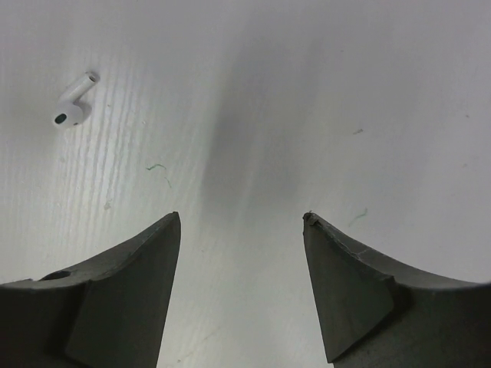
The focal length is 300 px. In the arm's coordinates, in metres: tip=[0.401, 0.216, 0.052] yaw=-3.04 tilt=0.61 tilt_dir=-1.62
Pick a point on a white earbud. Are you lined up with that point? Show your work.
White earbud: at (69, 114)
Spot straight below the gripper: (235, 194)
Gap right in the picture ≈ -0.085 m
Gap up in the picture ≈ 0.050 m
Picture right, in the arm's axes = (cos(yaw), sin(yaw)) = (cos(-3.04), sin(-3.04)) = (-0.995, -0.101)
Picture up, in the arm's axes = (-sin(yaw), cos(yaw)) = (0.101, -0.995)
Move = gap right × picture right + gap up × picture up = -0.085 × (-0.995, -0.101) + 0.050 × (0.101, -0.995) = (0.090, -0.041) m
Goal = tip + move = (0.401, 0.216) + (0.090, -0.041) = (0.491, 0.175) m
Distance to move = √(0.090² + (-0.041)²) = 0.099 m
Lined up (within 0.02 m)? 0.099 ≥ 0.02, so no
